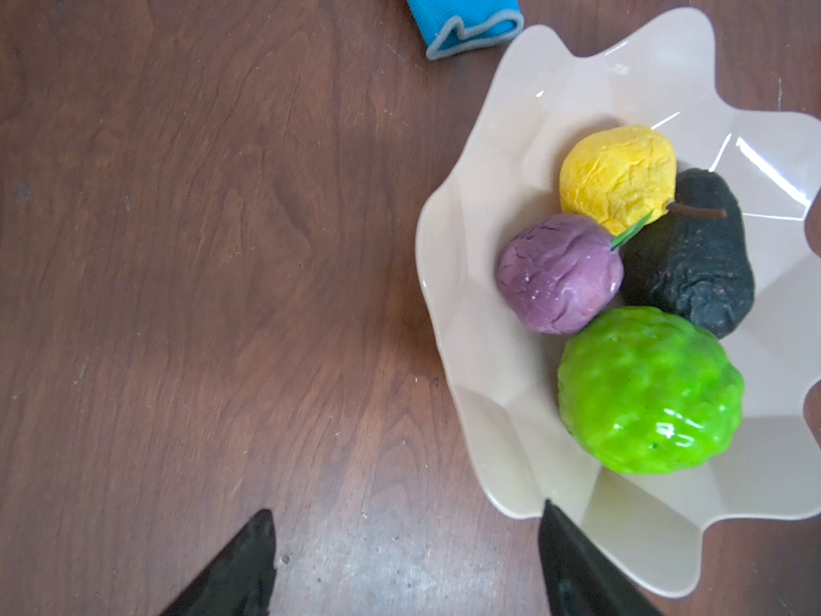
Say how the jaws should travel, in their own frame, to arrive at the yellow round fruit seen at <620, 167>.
4.3 inches right, 2.9 inches up, 5.0 inches forward
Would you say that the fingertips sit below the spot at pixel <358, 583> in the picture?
no
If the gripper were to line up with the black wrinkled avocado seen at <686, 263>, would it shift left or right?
right
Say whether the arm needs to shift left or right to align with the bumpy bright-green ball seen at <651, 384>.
right
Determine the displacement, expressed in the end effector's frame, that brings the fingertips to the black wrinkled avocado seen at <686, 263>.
5.8 inches right, 1.2 inches up, 4.5 inches forward
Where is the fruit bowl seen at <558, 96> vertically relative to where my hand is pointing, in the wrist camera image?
4.1 inches up
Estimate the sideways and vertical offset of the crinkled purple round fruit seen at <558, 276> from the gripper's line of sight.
2.8 inches right, 1.2 inches up
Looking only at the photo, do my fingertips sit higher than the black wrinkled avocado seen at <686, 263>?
no
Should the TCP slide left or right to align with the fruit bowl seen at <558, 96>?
right
